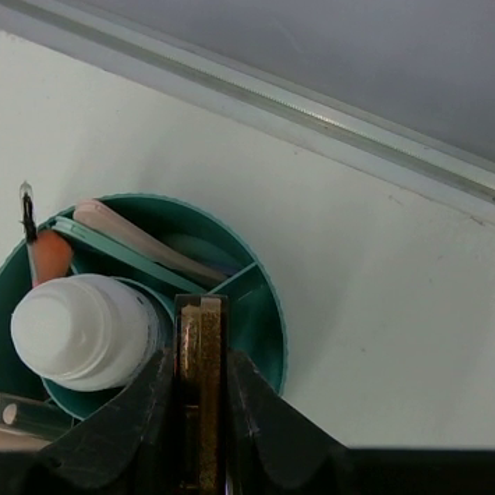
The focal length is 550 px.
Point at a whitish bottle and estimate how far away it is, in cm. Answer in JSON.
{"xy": [82, 332], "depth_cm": 17.1}
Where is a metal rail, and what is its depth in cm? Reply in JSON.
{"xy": [317, 113], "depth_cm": 36.2}
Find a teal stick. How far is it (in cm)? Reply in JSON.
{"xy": [128, 253], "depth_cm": 27.1}
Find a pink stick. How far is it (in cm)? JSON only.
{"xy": [49, 253], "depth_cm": 25.3}
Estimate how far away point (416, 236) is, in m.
0.330
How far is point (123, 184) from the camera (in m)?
0.360
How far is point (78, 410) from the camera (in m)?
0.226
